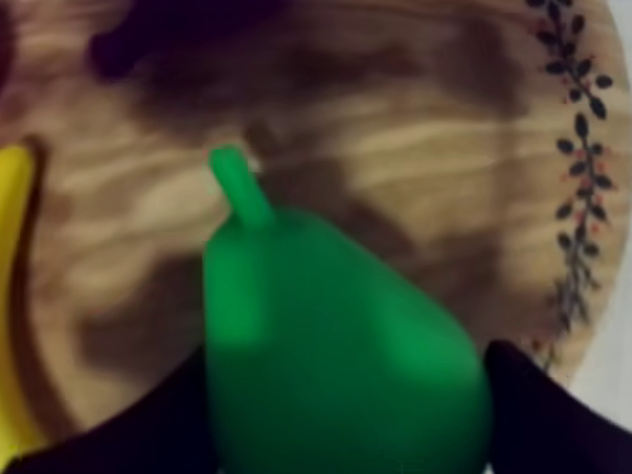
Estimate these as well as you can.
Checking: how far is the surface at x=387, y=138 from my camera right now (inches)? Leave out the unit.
6.6
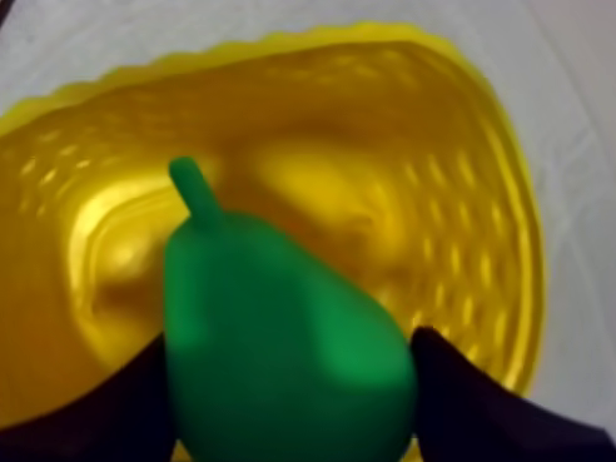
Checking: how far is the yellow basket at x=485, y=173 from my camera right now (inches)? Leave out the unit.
7.3
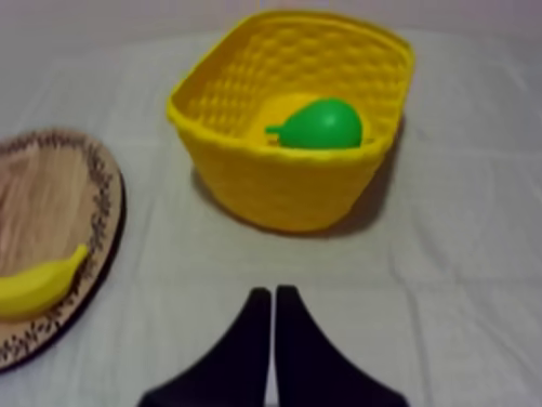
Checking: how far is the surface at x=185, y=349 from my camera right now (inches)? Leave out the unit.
11.7
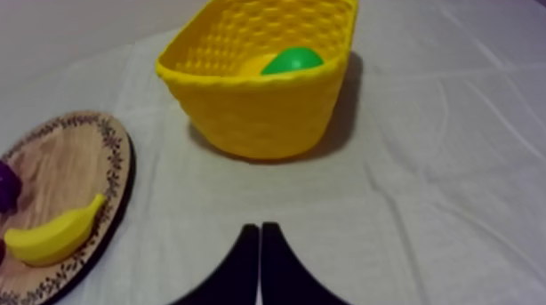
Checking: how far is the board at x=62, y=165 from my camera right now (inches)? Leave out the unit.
14.9
